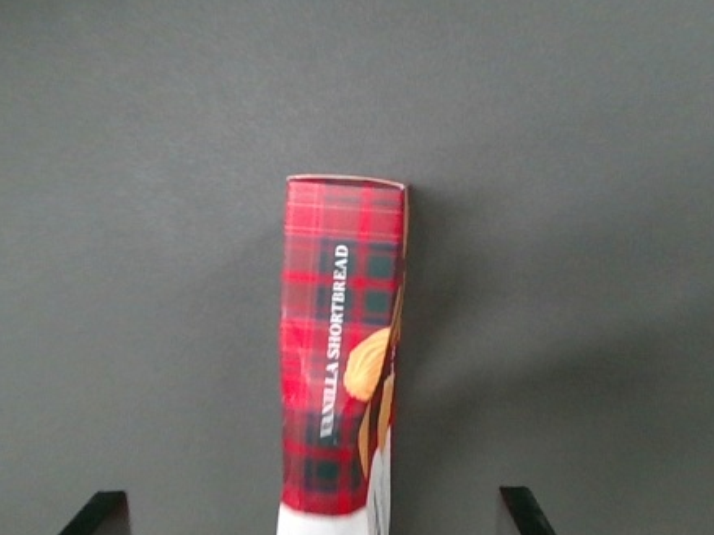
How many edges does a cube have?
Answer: 12 edges
The box seen at 340,382 — depth? Use a full sentence.
Answer: The box seen at 340,382 appears at a camera distance of 0.216 m.
Compute the depth of the spot at 10,517 in camera coordinates. Use a full sentence.
Answer: The distance between the lens and the spot at 10,517 is 0.348 m.
Quick one: depth of the spot at 23,98? Use a full sentence.
Answer: The distance between the lens and the spot at 23,98 is 0.320 m.
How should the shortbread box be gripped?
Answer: Gently, by its long sides
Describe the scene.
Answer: A long, narrow box of vanilla shortbread with a red and dark tartan pattern lies on a plain grey surface. Its lower end is white and runs out of the frame. Two dark gripper tips show at the bottom edge.
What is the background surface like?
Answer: A plain, dark grey surface
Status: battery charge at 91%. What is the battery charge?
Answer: 91%
Need to know the nearer one: the spot at 296,413 or the spot at 565,532. Use a full sentence.
Answer: Of the spot at 296,413 and the spot at 565,532, nearest the camera position is the spot at 296,413.
